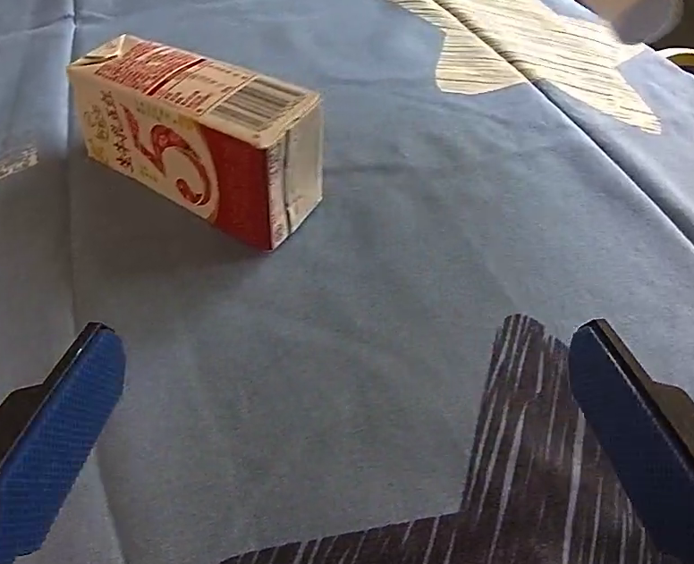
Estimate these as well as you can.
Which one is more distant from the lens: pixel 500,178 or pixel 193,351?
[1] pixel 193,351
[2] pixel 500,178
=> [2]
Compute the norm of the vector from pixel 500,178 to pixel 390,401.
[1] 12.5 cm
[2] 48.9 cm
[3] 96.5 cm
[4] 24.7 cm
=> [1]
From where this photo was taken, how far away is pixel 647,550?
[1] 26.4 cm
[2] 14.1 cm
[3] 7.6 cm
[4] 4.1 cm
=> [2]
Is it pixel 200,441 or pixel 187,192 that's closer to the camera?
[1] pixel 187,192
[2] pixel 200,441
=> [2]
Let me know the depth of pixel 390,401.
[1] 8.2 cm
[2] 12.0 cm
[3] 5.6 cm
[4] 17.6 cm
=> [4]
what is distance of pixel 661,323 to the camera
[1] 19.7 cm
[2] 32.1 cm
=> [1]
